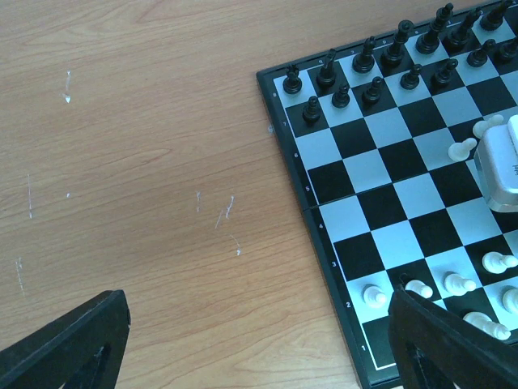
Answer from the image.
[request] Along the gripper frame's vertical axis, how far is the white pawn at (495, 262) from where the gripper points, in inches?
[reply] 2.8 in down
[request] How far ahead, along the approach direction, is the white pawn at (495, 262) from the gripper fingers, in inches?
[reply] 4.6 in
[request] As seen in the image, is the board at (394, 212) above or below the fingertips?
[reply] above
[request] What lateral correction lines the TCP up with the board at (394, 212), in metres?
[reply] 0.110 m to the right
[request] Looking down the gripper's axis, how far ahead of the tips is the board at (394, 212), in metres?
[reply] 0.154 m
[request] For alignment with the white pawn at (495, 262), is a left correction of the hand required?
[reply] no
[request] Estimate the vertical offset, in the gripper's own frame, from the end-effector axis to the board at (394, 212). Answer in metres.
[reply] 0.048 m down
